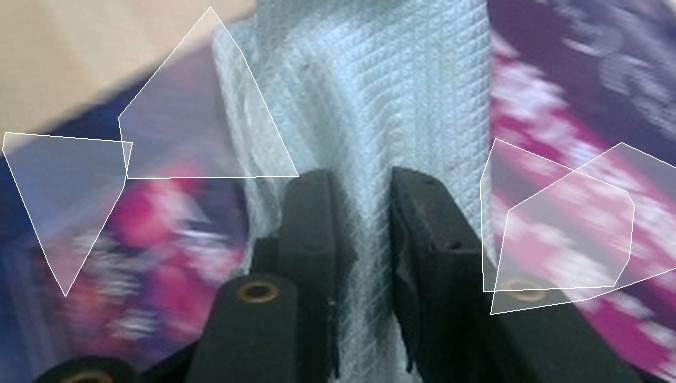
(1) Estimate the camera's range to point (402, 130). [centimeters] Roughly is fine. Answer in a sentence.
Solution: That's 10 centimetres.
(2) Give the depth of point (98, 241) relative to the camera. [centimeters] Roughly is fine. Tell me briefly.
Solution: 11 centimetres or so.
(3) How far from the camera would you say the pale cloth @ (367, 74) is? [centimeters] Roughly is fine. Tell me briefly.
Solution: 10 centimetres, roughly.
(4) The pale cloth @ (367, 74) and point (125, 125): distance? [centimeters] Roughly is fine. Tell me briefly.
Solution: approx 6 centimetres
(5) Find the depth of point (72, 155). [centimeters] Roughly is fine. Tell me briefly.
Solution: 11 centimetres or so.
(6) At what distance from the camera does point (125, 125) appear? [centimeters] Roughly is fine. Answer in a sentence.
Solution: I'd say 12 centimetres.
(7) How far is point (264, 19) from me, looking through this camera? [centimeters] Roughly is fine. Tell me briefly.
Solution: 10 centimetres from the camera.
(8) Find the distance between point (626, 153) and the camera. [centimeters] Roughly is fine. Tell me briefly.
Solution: Close to 13 centimetres.
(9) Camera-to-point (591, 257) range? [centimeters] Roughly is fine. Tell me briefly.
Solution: Close to 12 centimetres.
